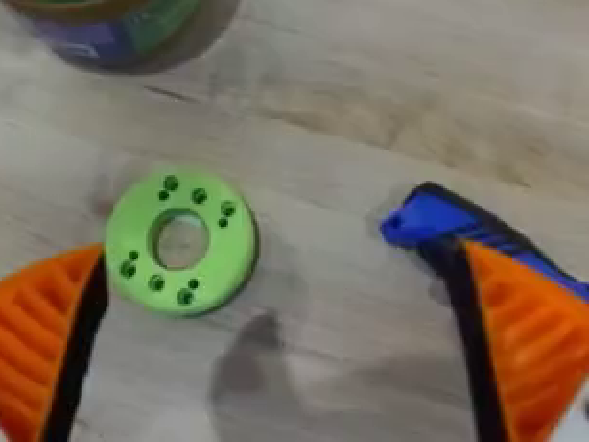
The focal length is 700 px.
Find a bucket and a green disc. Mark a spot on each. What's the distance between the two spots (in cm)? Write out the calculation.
Bucket: at (104, 31), depth ≈ 39.6 cm
Green disc: at (171, 195), depth ≈ 42.3 cm
Difference across the image ≈ 9.7 cm
Depth difference = 42.3 - 39.6 = 2.7 cm
Total distance = √(difference across the image² + depth difference²) = √(9.7² + 2.7²) = 10.1 cm
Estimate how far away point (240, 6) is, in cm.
47.0
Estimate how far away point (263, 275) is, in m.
0.429
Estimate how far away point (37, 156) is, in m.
0.458
